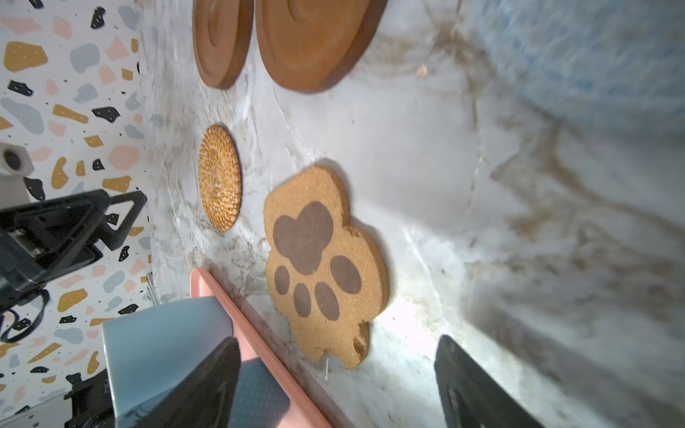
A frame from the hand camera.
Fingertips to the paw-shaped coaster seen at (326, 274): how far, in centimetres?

5.9 cm

